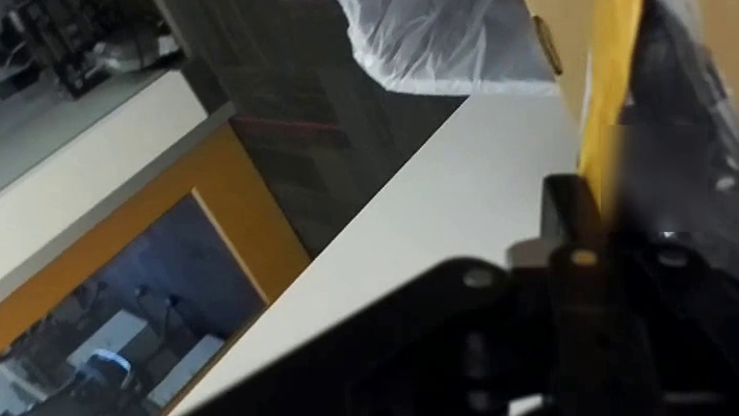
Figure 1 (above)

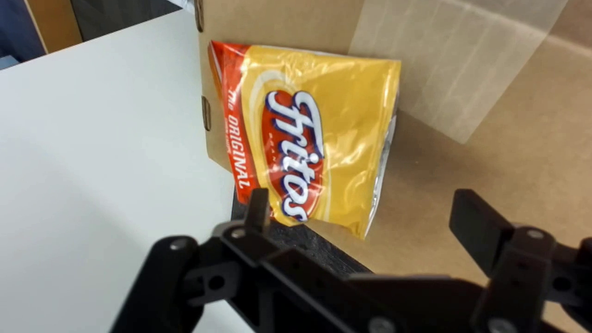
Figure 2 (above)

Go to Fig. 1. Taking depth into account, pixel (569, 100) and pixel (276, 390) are 0.37 m apart.
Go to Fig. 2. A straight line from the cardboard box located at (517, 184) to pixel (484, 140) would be 0.03 m long.
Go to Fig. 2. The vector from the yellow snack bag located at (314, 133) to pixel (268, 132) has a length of 0.03 m.
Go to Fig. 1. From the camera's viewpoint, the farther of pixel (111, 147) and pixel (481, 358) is pixel (111, 147).
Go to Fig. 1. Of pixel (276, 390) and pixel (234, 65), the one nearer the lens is pixel (276, 390).
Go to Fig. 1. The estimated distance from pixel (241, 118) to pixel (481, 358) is 3.02 m.
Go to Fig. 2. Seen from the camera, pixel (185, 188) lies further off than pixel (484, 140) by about 0.47 m.
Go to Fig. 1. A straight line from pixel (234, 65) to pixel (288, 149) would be 0.39 m long.
